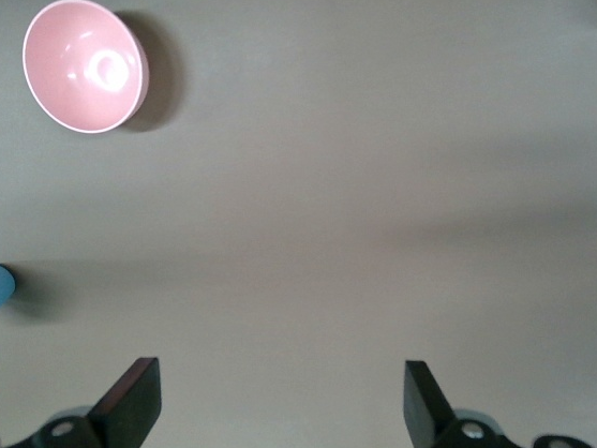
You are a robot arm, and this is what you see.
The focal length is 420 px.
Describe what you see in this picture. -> A pink bowl sits at the upper left of a plain grey surface, with part of a blue object at the left edge and two dark gripper fingers at the bottom.
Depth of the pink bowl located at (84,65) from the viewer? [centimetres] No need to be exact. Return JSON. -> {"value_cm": 48}
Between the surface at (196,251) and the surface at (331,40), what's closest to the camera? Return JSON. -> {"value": "surface at (331,40)"}
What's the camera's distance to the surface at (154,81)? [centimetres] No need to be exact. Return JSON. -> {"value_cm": 49}
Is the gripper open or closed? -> The gripper is open.
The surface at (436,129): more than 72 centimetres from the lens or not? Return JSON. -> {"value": false}
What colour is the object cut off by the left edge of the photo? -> It is blue.
